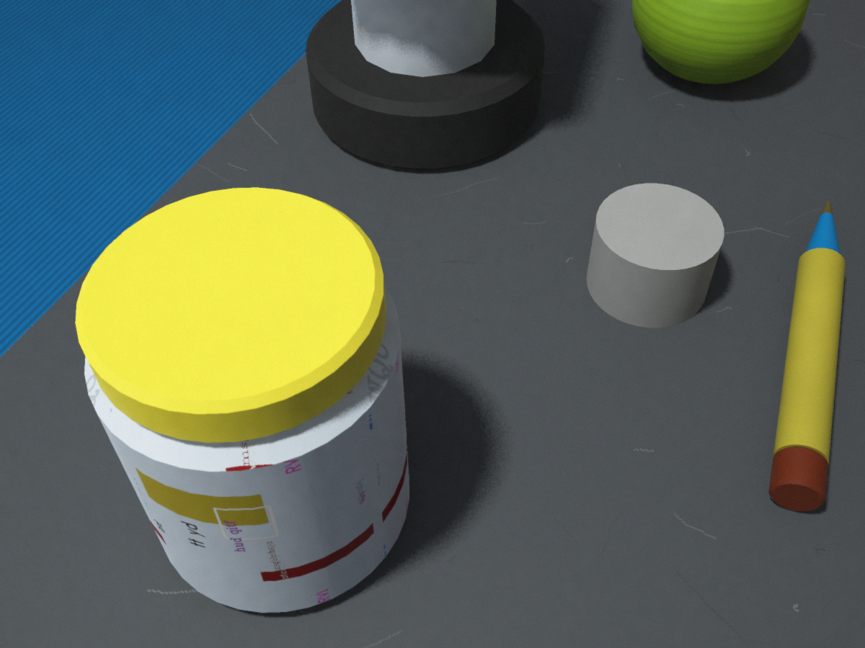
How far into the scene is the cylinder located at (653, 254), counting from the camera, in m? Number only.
0.326
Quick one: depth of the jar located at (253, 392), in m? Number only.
0.200
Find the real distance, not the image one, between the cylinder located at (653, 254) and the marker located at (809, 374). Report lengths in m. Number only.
0.065
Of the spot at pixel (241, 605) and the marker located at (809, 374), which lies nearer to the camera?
spot at pixel (241, 605)
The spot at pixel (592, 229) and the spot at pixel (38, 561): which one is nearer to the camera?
spot at pixel (38, 561)
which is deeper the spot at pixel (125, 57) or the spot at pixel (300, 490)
spot at pixel (125, 57)
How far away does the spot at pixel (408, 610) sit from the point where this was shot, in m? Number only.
0.274
